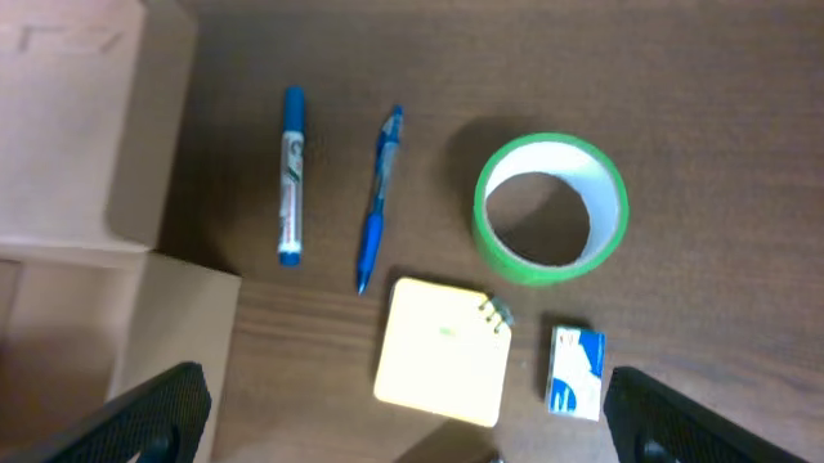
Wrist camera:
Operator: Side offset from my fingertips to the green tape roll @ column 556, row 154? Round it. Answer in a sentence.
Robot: The horizontal offset in the image from the tool tip to the green tape roll is 9 centimeters right.
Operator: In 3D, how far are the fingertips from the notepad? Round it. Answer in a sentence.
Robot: From the fingertips, the distance to the notepad comes to 18 centimeters.
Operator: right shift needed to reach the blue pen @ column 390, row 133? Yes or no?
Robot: No
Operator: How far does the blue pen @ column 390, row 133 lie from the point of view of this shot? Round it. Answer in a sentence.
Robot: Seen from the camera, the blue pen @ column 390, row 133 lies at a depth of 31 centimeters.
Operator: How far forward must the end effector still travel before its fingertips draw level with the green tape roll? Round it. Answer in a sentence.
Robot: The along-axis distance from the fingertips to the green tape roll works out to 19 centimeters.
